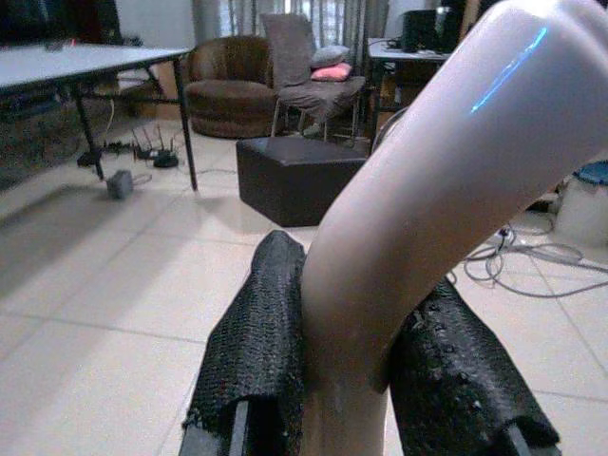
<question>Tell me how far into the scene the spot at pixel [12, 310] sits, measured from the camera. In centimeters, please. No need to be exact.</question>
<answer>approximately 110 cm</answer>
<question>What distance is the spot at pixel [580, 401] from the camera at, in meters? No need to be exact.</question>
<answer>approximately 0.88 m</answer>
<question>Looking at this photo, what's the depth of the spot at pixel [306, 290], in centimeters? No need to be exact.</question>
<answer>approximately 7 cm</answer>
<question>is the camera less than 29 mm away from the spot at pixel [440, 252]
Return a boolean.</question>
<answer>false</answer>
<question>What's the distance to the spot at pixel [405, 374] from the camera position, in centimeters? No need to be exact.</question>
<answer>approximately 6 cm</answer>
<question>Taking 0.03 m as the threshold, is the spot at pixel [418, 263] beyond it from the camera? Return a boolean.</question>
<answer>true</answer>
